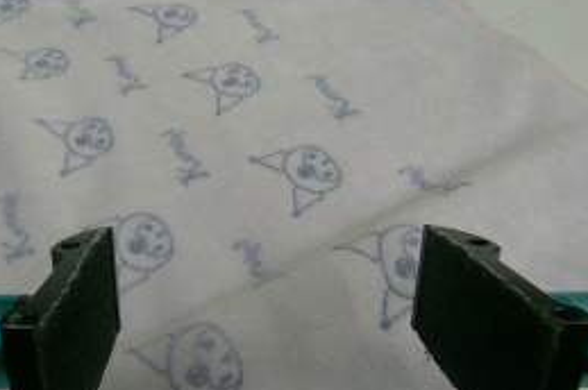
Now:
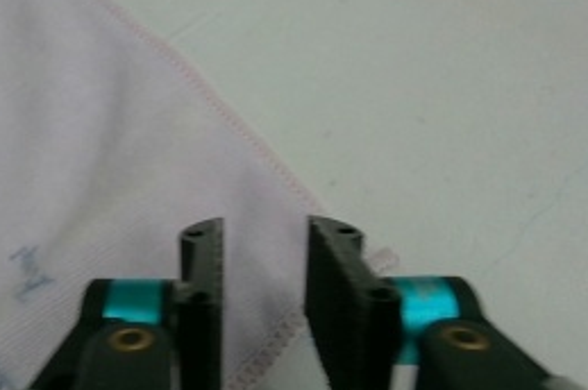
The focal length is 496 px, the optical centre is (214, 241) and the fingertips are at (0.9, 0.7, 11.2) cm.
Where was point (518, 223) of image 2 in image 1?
out of view
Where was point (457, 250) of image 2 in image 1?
out of view
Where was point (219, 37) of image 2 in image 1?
[547, 30]
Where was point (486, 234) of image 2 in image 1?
out of view
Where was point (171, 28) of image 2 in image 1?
[498, 18]
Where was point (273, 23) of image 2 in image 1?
out of view
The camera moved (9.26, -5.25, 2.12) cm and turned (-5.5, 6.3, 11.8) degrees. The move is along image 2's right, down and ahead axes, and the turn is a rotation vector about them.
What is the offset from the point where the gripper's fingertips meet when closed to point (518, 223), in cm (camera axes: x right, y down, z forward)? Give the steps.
In image 1: out of view, so can't triangulate
Depth ≈ 13.9 cm
Right of the camera = (x - centre x) × depth / focal length = (518 - 214) × 13.9 / 496 = 8.5 cm
Down from the camera = (y - centre y) × depth / focal length = (223 - 241) × 13.9 / 496 = -0.5 cm
Offset = (right, down, depth) - fingertips = (8.5, -0.5, 13.9) - (0.9, 0.7, 11.2) = (7.6, -1.2, 2.7) cm
Between the fingers? no
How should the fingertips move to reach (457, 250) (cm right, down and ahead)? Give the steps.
In image 1: out of view, so can't triangulate
Depth ≈ 13.6 cm
Right of the camera = (x - centre x) × depth / focal length = (457 - 214) × 13.6 / 496 = 6.7 cm
Down from the camera = (y - centre y) × depth / focal length = (250 - 241) × 13.6 / 496 = 0.2 cm
Offset = (right, down, depth) - fingertips = (6.7, 0.2, 13.6) - (0.9, 0.7, 11.2) = (5.8, -0.5, 2.4) cm
Between the fingers? no
